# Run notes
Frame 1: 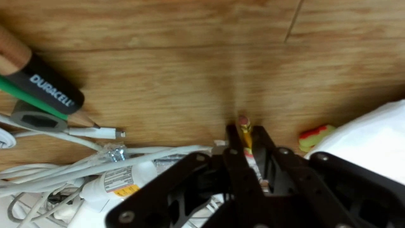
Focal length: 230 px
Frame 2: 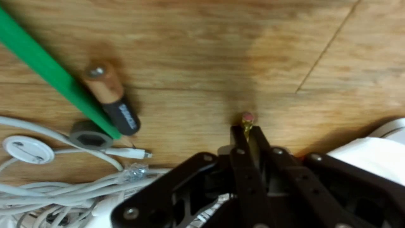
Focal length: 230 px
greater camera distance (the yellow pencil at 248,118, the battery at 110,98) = the yellow pencil
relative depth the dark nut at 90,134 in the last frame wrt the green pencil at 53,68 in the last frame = 5 cm
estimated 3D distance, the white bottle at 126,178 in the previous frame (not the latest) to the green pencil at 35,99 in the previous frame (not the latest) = 8 cm
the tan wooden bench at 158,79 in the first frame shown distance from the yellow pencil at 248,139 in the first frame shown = 8 cm
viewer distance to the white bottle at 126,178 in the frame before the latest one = 17 cm
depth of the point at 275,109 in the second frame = 15 cm
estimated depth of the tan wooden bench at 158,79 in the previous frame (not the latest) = 11 cm
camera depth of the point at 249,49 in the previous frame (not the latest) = 10 cm
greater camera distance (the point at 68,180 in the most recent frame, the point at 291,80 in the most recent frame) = the point at 68,180 in the most recent frame
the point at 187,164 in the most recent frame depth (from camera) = 11 cm
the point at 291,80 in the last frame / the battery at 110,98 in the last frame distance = 10 cm
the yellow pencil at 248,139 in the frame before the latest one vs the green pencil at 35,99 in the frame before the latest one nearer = the green pencil
